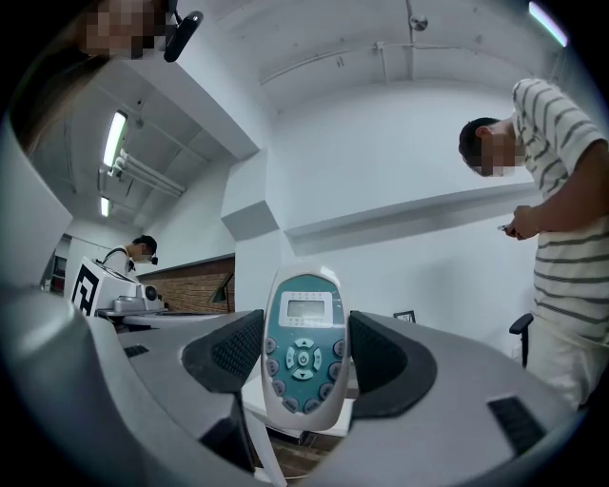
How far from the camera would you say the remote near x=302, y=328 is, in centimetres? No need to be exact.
8 cm or so.
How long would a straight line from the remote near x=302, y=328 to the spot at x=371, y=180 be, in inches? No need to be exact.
Somewhere around 35 in.
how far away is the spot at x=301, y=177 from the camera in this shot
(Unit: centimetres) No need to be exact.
That's 98 cm.
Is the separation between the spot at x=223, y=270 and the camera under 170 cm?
Yes.
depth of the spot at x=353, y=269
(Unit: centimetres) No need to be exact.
That's 85 cm.
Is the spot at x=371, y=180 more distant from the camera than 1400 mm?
No.
